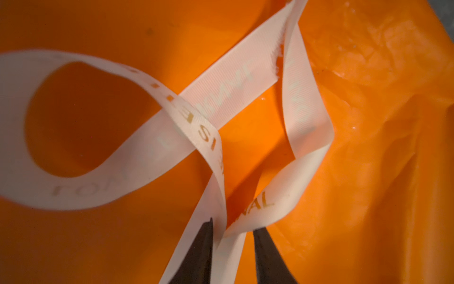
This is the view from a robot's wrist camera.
Query: 10 millimetres forward along the gripper axis — would that still leave it short of the cream lettered ribbon at 196,98? Reply YES or NO.
Result: YES
Query: To aim at the cream lettered ribbon at 196,98, must I shift up or down in what my camera sees?
Result: up
Query: How much do the fingers need to go left or right to get in line with the cream lettered ribbon at 196,98 in mm?
Result: 16 millimetres left
